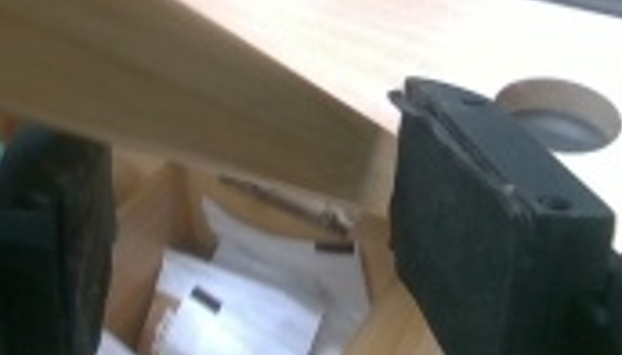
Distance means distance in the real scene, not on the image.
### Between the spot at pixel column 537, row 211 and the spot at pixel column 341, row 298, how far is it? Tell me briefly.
Roughly 14.0 cm in a straight line.

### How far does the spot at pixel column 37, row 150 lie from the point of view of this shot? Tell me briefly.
7.9 cm, roughly.

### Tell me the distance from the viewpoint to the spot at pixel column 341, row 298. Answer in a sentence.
It's roughly 21.1 cm from the lens.

